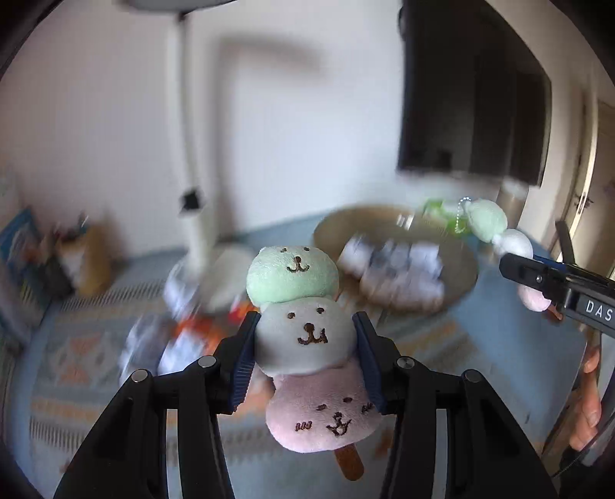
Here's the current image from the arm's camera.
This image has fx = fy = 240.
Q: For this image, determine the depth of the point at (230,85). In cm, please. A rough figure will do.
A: Around 30 centimetres.
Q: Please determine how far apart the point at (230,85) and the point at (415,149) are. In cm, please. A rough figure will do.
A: roughly 34 centimetres
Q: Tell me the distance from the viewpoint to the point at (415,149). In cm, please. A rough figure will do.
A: 36 centimetres from the camera.
